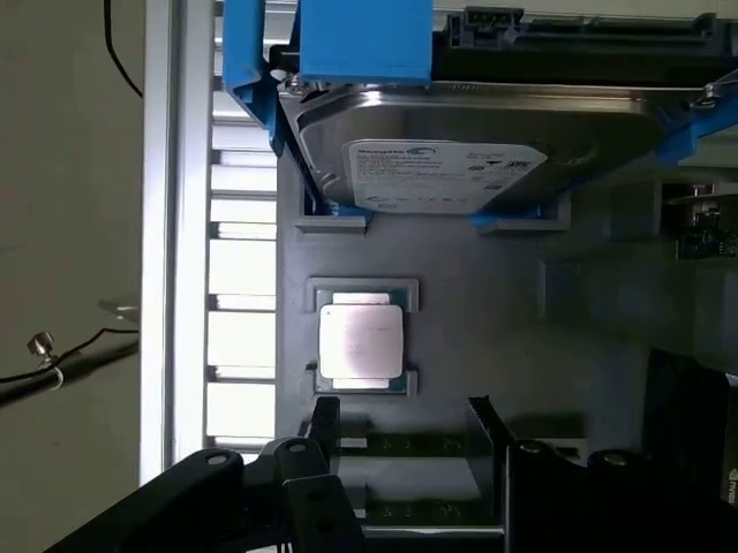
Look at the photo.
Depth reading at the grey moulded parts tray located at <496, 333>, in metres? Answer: ~0.241 m
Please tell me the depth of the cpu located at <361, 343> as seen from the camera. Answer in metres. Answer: ~0.225 m
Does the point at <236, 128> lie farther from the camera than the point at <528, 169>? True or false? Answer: True
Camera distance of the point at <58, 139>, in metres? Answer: ~1.052 m
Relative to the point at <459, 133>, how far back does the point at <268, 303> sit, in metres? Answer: ~0.133 m
